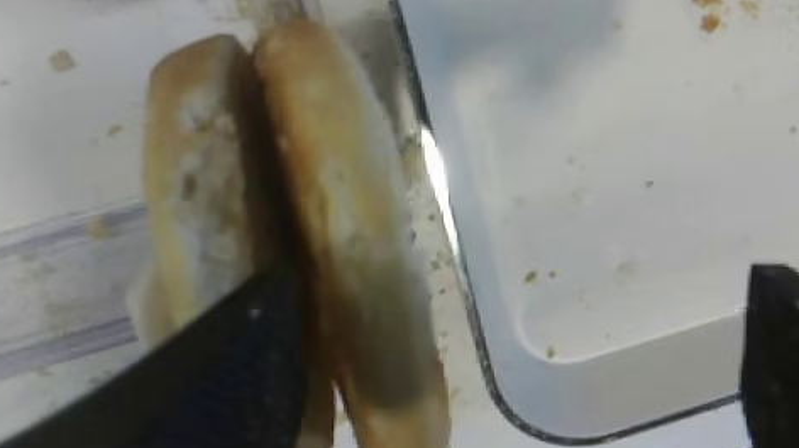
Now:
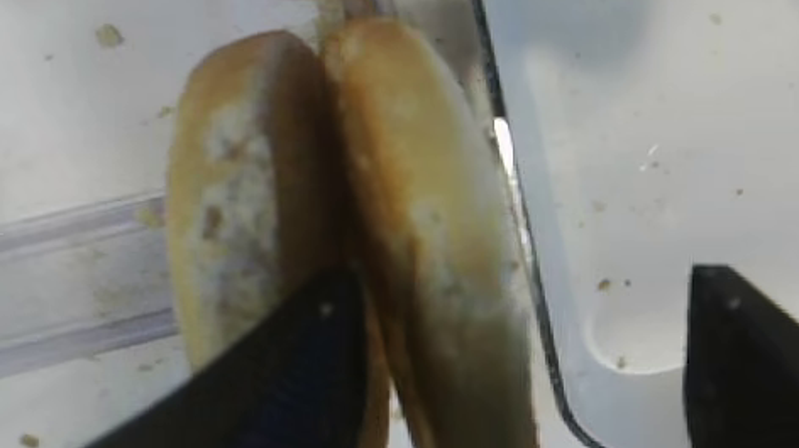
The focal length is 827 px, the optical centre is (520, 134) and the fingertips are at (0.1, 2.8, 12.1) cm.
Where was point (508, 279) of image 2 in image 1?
[406, 226]
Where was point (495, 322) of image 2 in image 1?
[391, 262]
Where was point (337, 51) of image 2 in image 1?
[263, 51]
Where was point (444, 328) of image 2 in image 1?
[349, 268]
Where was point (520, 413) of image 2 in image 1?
[422, 343]
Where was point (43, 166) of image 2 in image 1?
[0, 187]
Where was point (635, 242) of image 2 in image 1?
[557, 235]
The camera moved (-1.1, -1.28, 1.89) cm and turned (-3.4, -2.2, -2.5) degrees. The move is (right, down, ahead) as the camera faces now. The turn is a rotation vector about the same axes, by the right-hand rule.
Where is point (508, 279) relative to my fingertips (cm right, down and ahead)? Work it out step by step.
Match in image 1: (406, 226)
Lens distortion: small
Corrected for the turn = (406, 226) rotated by (3.4, 2.2, 2.5) degrees = (436, 172)
Shift in y = 172 − 279 = -107 px
Pixels from centre = 172 − 134 = 38 px
Depth = (focal length × move down − pixels from centre × move ahead) / shift = (827 × (-1.28) − 38 × 1.89) / (-107) = (-1058.56 − 71.82) / (-107) = -1130.38 / (-107) = 10.6 cm
Right of the camera = (x − centre x) × depth / focal length = (508 − 520) × 10.6 / 827 = -0.2 cm
Down from the camera = (y − centre y) × depth / focal length = (279 − 134) × 10.6 / 827 = 1.9 cm
From the fingertips = (right, down, depth) − fingertips = (-0.2, 1.9, 10.6) − (0.1, 2.8, 12.1) = (-0.3, -0.9, -1.5) cm
Would the fingertips close on that exact spot? maybe
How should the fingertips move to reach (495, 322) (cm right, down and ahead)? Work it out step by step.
Match in image 1: (391, 262)
Lens distortion: small
Corrected for the turn = (391, 262) rotated by (3.4, 2.2, 2.5) degrees = (420, 207)
Shift in y = 207 − 322 = -115 px
Pixels from centre = 207 − 134 = 73 px
Depth = (focal length × move down − pixels from centre × move ahead) / shift = (827 × (-1.28) − 73 × 1.89) / (-115) = (-1058.56 − 137.97) / (-115) = -1196.53 / (-115) = 10.4 cm
Right of the camera = (x − centre x) × depth / focal length = (495 − 520) × 10.4 / 827 = -0.3 cm
Down from the camera = (y − centre y) × depth / focal length = (322 − 134) × 10.4 / 827 = 2.4 cm
From the fingertips = (right, down, depth) − fingertips = (-0.3, 2.4, 10.4) − (0.1, 2.8, 12.1) = (-0.4, -0.4, -1.7) cm
Would the fingertips close on that exact spot? maybe
